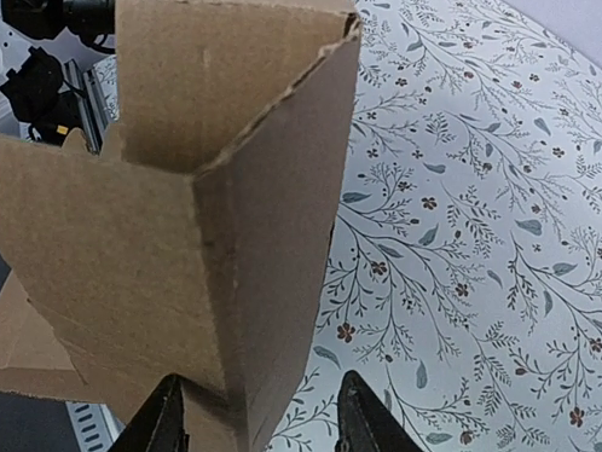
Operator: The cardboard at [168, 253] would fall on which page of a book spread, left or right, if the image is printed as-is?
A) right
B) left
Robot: B
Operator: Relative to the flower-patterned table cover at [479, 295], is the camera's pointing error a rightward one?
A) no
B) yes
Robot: A
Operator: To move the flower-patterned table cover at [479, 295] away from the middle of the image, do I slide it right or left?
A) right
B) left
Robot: A
